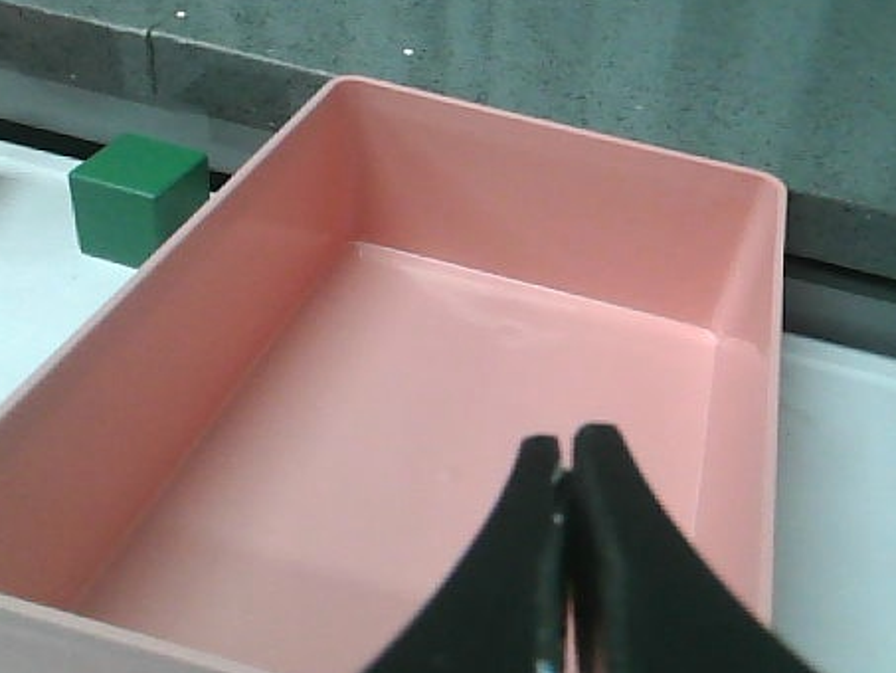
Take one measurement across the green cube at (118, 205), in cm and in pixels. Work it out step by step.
True span ~ 7.1 cm
Edge pixels: (79, 245), (177, 147)
Span in the image = sqrt((177 - 79)**2 + (245 - 147)**2) = 139 px
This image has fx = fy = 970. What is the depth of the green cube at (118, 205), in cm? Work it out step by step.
Depth = focal length * true span / span in the image = 970 * 7.1 / 139 = 49.5 cm
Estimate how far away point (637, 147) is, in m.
0.50
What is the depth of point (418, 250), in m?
0.55
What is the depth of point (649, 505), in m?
0.09
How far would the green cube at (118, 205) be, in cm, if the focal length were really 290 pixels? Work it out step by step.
Depth = focal length * true span / span in the image = 290 * 7.1 / 139 = 14.8 cm
